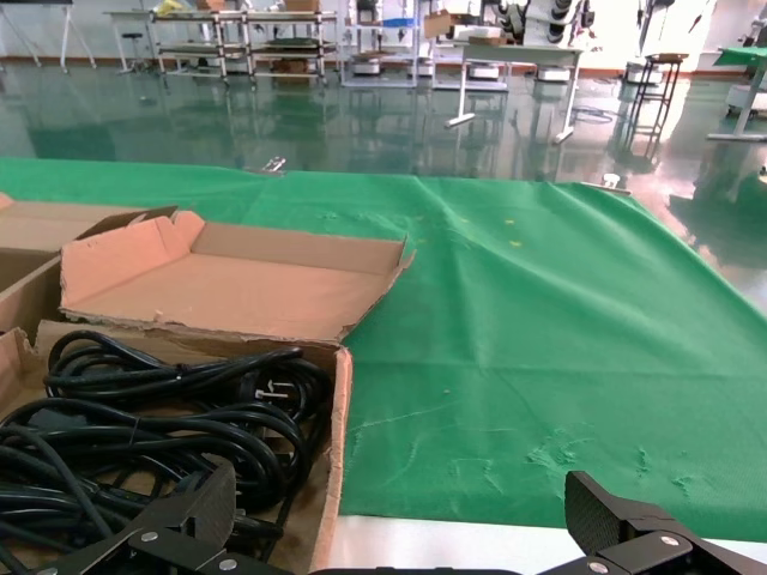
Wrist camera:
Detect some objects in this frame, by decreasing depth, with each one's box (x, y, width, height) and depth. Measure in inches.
black stool: [120, 32, 26, 41]; 191.2 in
metal shelf rack: [152, 10, 185, 74]; 176.7 in
brown cardboard box: [273, 59, 39, 25]; 176.4 in
metal shelf rack: [338, 0, 83, 87]; 171.1 in
metal shelf rack: [430, 38, 82, 54]; 159.8 in
black stool: [632, 53, 57, 79]; 122.3 in
brown cardboard box: [424, 10, 28, 28]; 112.6 in
white folding table: [446, 44, 136, 100]; 102.5 in
brown cardboard box: [0, 193, 175, 144]; 20.7 in
brown cardboard box: [61, 211, 348, 132]; 17.9 in
green tablecloth: [0, 159, 767, 381]; 15.4 in
black power cable: [0, 331, 332, 244]; 10.5 in
brown cardboard box: [0, 321, 351, 253]; 9.2 in

